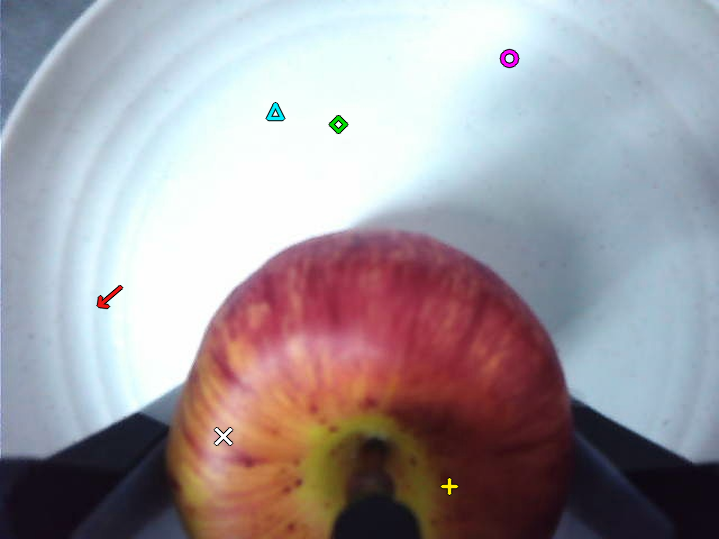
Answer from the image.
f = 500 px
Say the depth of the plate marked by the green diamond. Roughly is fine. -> Roughly 5 inches from the viewpoint.
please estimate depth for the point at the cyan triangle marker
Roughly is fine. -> Depth: 5 inches.
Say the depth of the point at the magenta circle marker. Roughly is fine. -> Roughly 5 inches from the viewpoint.
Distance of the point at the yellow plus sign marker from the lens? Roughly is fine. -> About 3 inches from the camera.
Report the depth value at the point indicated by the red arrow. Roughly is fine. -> That's 5 inches.
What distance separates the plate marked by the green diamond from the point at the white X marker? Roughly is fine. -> approx 3 inches
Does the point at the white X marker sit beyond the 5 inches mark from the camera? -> no
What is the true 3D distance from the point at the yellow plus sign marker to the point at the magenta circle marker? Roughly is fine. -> It comes to 4 inches.
